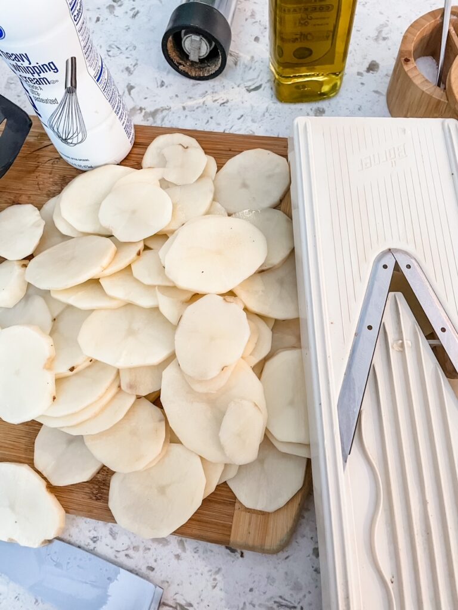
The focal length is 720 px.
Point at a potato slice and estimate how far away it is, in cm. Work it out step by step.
Position in the image: (206, 407)
Endpoints: (170, 423), (260, 384)
Apparent size = sqrt((260 - 170)**2 + (423 - 384)**2) = 98 px
Actual size ~ 6.2 cm
Depth = focal length * actual size / apparent size = 720 * 6.2 / 98 = 45.6 cm
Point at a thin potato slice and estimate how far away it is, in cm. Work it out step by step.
Position in the image: (214, 254)
Endpoints: (164, 265), (265, 240)
Apparent size = sqrt((265 - 164)**2 + (265 - 240)**2) = 104 px
Actual size ~ 6.7 cm
Depth = focal length * actual size / apparent size = 720 * 6.7 / 104 = 46.4 cm
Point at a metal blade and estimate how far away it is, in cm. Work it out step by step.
Position in the image: (362, 349)
Endpoints: (344, 463), (388, 251)
Apparent size = sqrt((388 - 344)**2 + (463 - 251)**2) = 217 px
Actual size ~ 12.5 cm
Depth = focal length * actual size / apparent size = 720 * 12.5 / 217 = 41.5 cm
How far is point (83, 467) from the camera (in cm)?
46.2
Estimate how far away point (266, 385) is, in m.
0.46
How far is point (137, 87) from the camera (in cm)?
58.3
